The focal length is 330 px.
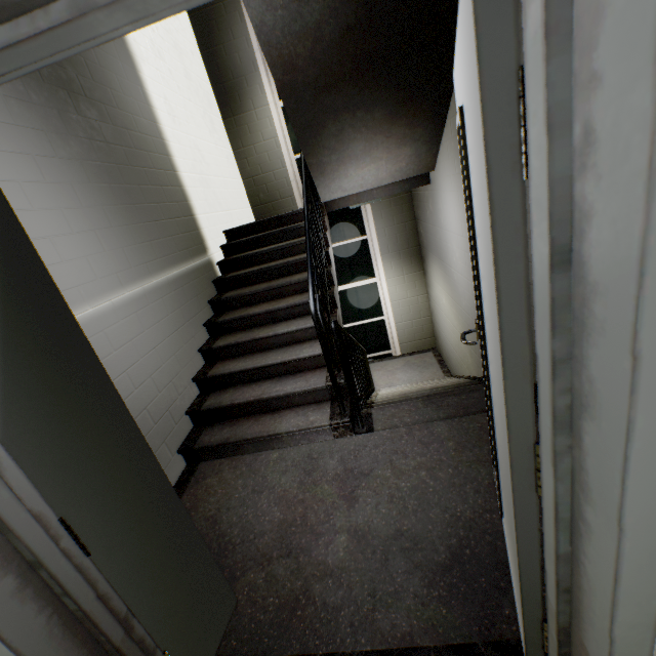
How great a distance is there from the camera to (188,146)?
4.26 meters

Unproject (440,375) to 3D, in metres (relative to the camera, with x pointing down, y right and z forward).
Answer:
(0.90, 2.11, 6.17)

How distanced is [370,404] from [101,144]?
11.2 ft

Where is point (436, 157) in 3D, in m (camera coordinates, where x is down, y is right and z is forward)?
(-2.05, 1.30, 3.94)

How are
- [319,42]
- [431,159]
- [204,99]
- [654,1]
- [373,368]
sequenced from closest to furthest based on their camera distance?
[654,1], [319,42], [431,159], [204,99], [373,368]

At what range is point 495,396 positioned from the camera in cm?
108

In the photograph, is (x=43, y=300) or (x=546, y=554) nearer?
(x=546, y=554)

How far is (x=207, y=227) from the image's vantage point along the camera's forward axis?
430cm

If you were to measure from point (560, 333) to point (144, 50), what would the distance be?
5076 mm

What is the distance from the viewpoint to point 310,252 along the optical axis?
8.86ft

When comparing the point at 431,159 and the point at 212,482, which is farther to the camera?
the point at 431,159

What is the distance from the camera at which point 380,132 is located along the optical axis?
3.35m

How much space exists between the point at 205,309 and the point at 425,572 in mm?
3209

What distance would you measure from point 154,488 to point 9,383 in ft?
2.19

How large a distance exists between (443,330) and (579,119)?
5834mm

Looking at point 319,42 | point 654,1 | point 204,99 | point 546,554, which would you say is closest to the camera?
point 654,1

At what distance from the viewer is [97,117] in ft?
8.96

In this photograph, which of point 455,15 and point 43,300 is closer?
point 43,300

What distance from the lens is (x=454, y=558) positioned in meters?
1.63

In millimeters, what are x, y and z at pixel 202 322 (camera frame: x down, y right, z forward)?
(-63, -1397, 3648)

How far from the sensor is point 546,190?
485mm

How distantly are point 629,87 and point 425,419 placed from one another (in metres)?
2.49

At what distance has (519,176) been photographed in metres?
0.59
